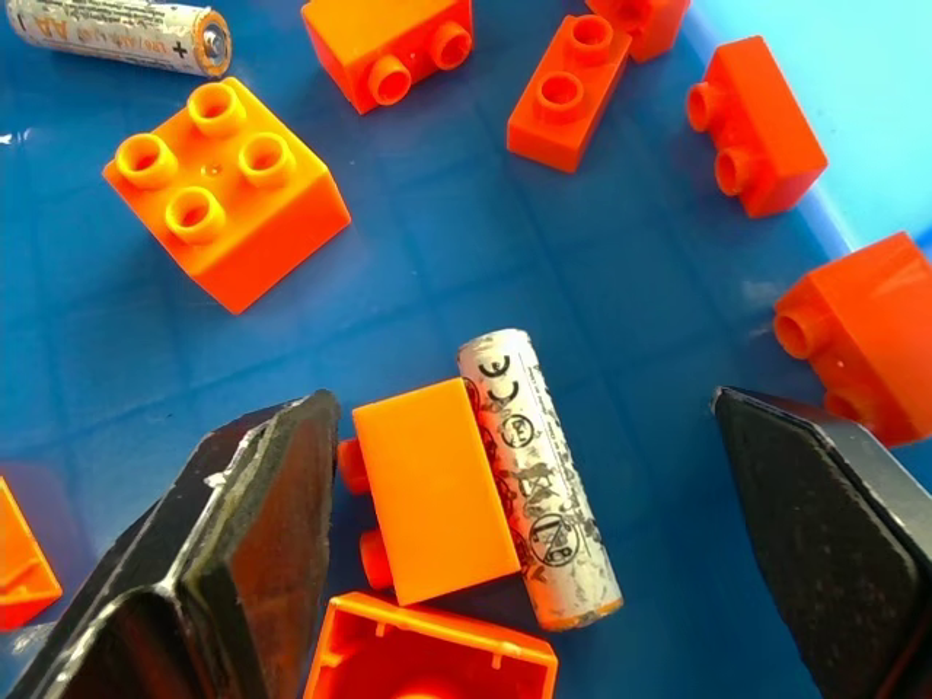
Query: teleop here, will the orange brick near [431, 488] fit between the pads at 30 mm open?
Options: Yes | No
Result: Yes
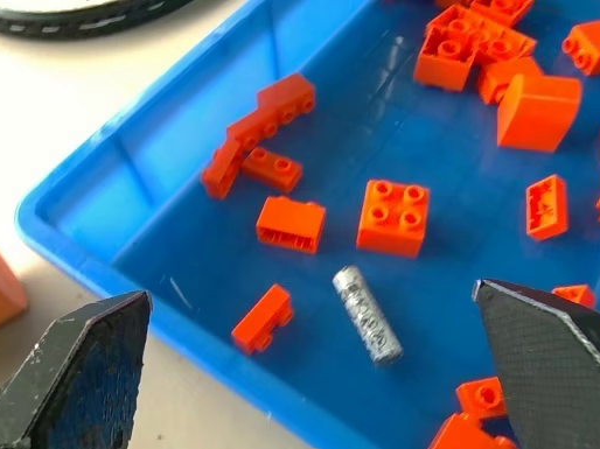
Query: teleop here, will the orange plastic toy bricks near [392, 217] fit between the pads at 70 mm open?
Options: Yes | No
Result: Yes
